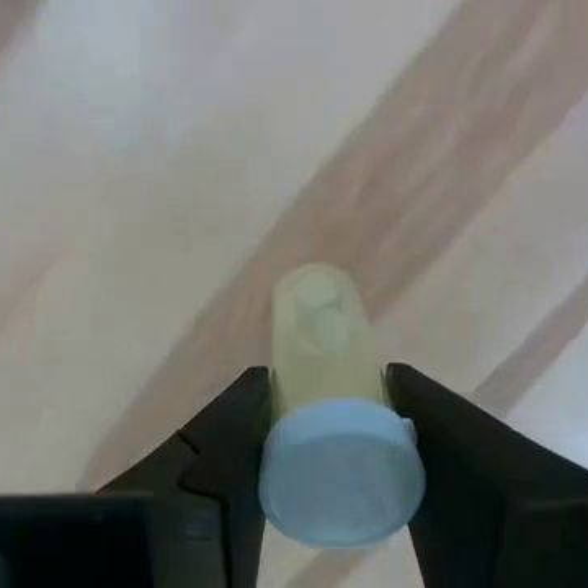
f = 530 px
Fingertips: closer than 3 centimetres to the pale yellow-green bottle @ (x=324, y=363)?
Yes.
